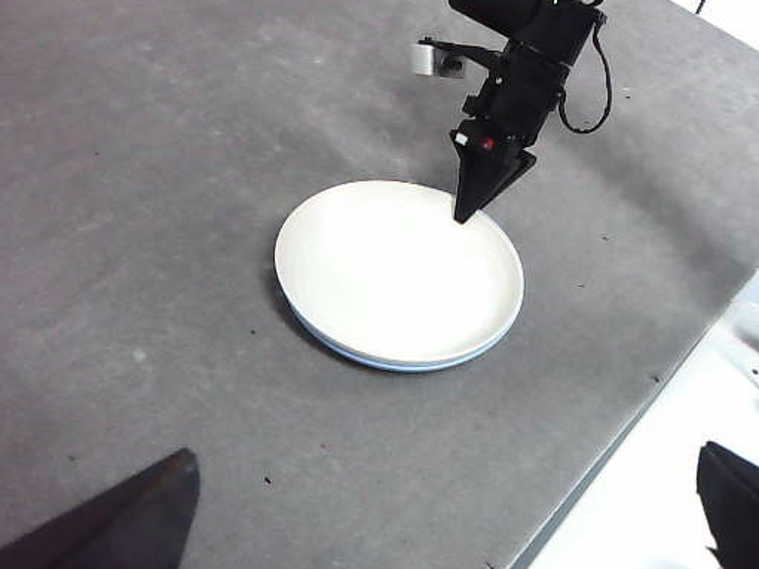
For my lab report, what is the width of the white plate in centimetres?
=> 20.3 cm
